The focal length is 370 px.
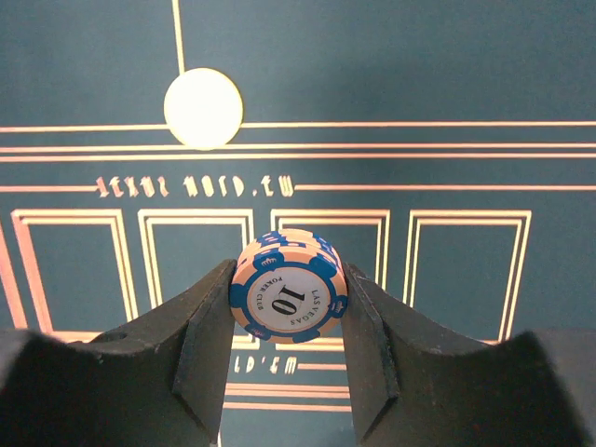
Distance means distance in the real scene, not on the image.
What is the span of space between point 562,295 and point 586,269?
2.3 cm

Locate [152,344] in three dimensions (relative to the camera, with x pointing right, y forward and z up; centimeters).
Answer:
(-2.5, 6.4, -2.1)

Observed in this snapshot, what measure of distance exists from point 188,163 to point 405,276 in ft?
0.543

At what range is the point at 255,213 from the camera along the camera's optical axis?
24.7 centimetres

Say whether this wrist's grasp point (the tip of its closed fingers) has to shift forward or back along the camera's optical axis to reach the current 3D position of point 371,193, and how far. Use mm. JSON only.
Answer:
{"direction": "forward", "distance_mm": 90}

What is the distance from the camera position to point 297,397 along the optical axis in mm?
290

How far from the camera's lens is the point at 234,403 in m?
0.295

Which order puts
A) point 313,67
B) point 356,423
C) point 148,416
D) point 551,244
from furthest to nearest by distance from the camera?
1. point 551,244
2. point 313,67
3. point 356,423
4. point 148,416

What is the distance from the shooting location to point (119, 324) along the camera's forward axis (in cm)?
27.8

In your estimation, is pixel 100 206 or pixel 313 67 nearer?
pixel 313 67

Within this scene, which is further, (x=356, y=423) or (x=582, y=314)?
(x=582, y=314)

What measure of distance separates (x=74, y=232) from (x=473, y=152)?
0.900 ft

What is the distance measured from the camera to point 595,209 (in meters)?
0.234

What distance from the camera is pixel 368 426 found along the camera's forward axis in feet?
0.299

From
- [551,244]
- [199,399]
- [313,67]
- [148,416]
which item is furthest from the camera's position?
[551,244]

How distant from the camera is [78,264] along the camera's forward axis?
0.264 meters

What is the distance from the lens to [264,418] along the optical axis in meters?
0.298

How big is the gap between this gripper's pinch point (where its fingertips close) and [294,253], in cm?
3.5

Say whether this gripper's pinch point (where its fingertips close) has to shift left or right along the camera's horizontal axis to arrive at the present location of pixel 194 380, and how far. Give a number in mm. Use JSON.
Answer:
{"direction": "left", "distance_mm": 20}

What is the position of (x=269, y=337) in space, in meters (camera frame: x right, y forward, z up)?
(-0.009, 0.129, -0.041)

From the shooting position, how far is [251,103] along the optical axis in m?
0.226

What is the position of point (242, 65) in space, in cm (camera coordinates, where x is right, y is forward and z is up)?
(-3.2, 22.0, 9.4)

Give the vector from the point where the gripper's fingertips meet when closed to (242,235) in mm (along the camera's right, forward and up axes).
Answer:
(-34, 102, 10)

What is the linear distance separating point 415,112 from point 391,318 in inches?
6.71

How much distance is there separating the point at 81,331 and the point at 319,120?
9.46 inches

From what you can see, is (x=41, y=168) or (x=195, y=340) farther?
(x=41, y=168)
